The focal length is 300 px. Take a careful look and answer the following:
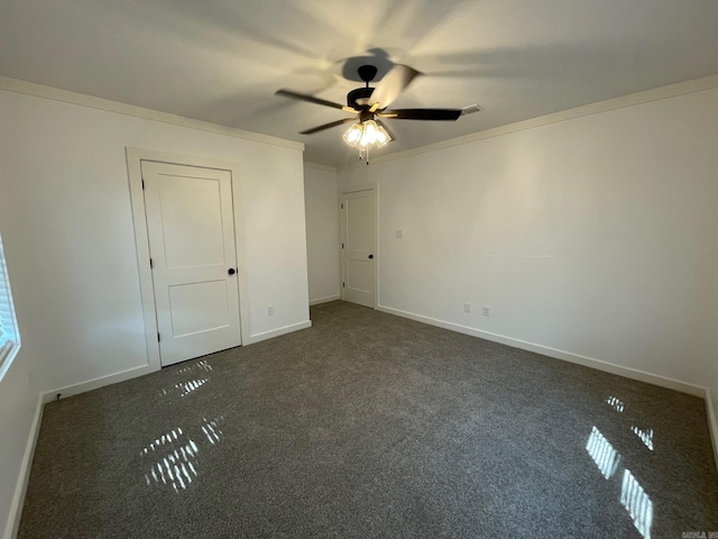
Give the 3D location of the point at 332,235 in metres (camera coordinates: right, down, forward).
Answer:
(-0.48, -0.62, 5.40)

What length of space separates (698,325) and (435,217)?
258 centimetres

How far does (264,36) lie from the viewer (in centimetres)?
171

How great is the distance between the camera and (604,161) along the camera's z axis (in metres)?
2.66

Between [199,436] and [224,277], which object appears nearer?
[199,436]

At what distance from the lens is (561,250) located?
9.75ft

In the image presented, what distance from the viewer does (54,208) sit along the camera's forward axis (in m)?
2.33

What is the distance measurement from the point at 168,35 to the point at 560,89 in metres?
2.79

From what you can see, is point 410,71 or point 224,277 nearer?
point 410,71

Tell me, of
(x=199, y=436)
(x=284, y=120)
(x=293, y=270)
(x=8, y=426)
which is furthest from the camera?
(x=293, y=270)

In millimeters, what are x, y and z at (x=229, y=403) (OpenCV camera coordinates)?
(-1032, 1068, 2363)

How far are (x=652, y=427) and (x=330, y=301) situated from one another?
171 inches

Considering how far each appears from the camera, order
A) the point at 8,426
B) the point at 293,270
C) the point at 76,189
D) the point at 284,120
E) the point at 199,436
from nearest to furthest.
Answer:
1. the point at 8,426
2. the point at 199,436
3. the point at 76,189
4. the point at 284,120
5. the point at 293,270

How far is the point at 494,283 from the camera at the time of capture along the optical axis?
351cm

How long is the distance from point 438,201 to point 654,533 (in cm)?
333

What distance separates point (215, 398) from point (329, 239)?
11.1 ft

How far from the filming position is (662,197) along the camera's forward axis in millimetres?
2426

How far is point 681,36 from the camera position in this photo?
1733mm

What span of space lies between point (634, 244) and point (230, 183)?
12.9ft

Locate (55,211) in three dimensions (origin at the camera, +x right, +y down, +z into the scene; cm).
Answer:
(-239, -46, 234)

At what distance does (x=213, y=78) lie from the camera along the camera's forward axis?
7.08ft

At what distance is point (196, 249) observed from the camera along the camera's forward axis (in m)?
3.09
